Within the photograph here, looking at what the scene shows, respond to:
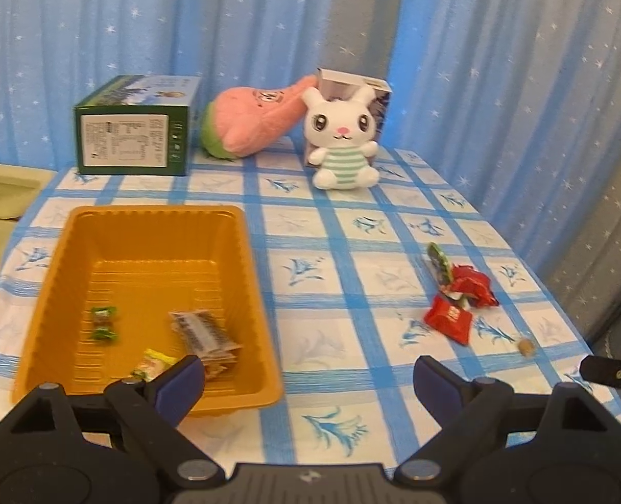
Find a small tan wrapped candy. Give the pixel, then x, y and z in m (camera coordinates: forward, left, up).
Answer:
[525, 348], at (0.432, -0.282, -0.124)

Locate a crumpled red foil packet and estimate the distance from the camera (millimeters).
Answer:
[473,286], 474 millimeters

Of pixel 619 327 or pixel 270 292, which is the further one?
pixel 619 327

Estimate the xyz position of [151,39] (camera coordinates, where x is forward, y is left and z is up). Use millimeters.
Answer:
(787, 394, 535)

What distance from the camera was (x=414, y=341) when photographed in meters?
0.426

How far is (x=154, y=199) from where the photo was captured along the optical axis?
55.8cm

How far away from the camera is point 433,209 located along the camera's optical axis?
27.53 inches

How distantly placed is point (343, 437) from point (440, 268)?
0.964 ft

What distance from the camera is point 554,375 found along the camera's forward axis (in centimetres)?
40.7

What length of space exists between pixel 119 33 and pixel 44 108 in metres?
0.395

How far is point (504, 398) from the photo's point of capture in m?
0.081

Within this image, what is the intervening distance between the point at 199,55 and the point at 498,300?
868 millimetres

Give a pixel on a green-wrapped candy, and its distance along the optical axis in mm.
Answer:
(103, 322), 341 mm

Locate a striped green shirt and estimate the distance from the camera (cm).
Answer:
[345,167], 65.1 cm

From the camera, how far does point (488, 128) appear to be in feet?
2.919

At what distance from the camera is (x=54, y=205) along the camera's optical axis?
1.637 feet

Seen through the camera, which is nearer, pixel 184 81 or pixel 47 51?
pixel 184 81

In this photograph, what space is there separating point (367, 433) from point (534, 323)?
332 millimetres

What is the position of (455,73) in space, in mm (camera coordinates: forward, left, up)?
(829, -359, 449)

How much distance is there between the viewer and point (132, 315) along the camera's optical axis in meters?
0.376

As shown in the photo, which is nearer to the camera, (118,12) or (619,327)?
(118,12)

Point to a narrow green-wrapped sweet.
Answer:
(438,260)

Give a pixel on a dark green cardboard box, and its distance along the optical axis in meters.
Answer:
(133,127), 0.558 meters
